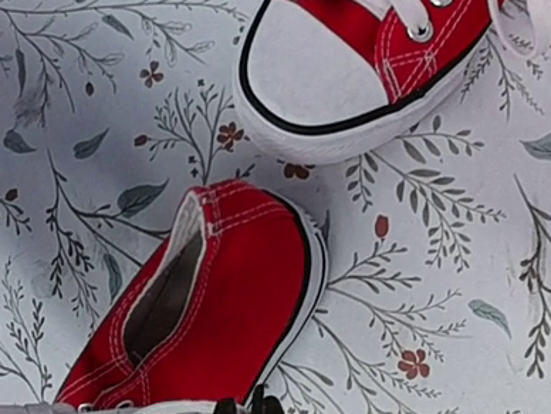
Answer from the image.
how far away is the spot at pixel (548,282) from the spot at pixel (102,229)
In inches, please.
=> 8.6 in
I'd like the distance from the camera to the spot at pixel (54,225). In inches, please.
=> 10.1 in
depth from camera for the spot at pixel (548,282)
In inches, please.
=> 7.2 in
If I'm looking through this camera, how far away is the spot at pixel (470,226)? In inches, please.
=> 7.7 in
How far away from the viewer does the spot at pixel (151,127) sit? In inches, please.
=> 9.5 in
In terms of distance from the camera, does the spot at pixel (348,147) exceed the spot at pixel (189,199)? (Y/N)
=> Y
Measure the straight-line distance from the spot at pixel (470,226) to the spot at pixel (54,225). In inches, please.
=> 8.6 in
